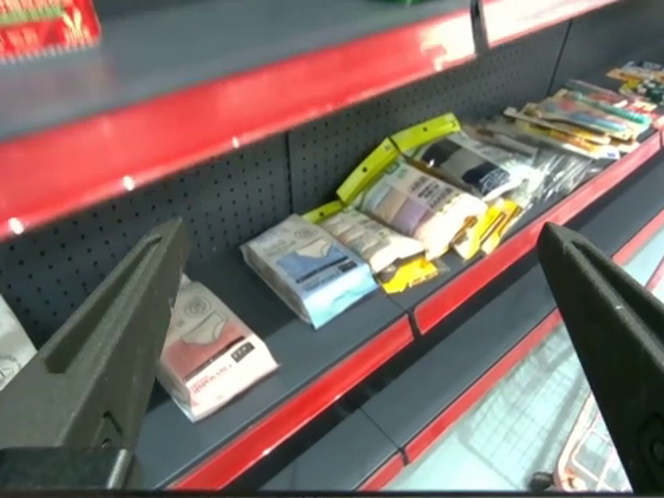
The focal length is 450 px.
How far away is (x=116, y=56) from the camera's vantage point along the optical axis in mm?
295

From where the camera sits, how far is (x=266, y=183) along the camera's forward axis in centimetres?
76.8

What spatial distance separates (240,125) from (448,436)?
0.948 m

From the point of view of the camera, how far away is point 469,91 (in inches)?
38.41

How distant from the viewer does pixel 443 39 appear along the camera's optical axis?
0.375 m

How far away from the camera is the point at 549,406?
1087 mm

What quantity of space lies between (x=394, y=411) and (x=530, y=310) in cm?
45.0

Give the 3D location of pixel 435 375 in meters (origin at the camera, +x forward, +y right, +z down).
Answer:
(1.004, 0.227, 0.281)

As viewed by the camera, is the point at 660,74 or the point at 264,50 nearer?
the point at 264,50

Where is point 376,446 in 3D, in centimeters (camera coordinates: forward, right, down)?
(90.1, 8.9, 39.4)

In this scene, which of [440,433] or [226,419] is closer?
[226,419]

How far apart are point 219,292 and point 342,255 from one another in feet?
0.647

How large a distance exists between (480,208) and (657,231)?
3.651 feet

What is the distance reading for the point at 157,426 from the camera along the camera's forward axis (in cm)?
53.0

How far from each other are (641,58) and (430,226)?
1.108 meters

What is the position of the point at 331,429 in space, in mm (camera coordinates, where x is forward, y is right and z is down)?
(921, -2, 369)

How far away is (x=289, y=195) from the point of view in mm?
809

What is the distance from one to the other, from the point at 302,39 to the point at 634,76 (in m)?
1.305

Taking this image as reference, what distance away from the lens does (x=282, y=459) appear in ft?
2.865

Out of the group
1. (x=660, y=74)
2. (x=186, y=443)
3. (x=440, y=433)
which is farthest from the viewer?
(x=660, y=74)

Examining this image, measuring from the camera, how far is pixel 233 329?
1.936ft

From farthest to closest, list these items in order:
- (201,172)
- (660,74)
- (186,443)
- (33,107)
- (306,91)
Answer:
(660,74), (201,172), (186,443), (306,91), (33,107)

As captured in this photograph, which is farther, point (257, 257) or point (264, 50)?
point (257, 257)
